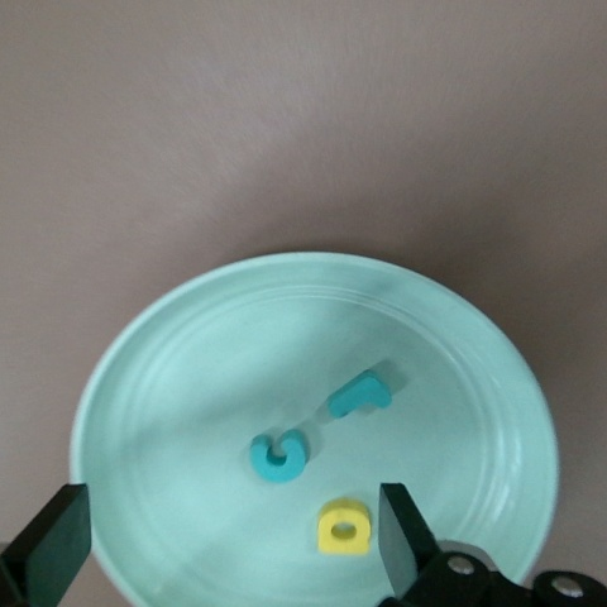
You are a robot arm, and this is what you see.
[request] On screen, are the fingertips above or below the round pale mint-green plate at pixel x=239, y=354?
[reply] Below.
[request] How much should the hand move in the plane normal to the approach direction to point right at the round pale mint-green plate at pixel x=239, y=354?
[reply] 0.1 cm to the left, then 3.9 cm up.
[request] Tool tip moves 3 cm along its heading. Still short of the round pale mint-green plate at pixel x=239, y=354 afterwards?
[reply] Yes.
